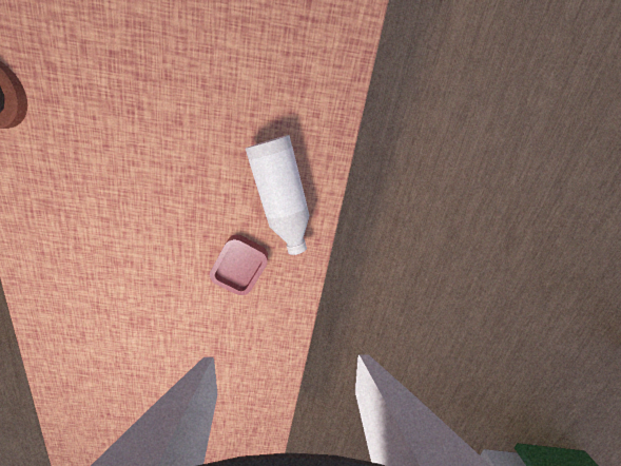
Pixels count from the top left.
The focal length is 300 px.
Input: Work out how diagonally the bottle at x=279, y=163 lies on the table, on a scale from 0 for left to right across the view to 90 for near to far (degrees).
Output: 76 degrees
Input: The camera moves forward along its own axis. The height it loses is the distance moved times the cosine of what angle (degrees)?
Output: 20 degrees
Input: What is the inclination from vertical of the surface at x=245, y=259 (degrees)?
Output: 90 degrees
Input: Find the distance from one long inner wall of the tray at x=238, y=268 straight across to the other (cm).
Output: 6 cm
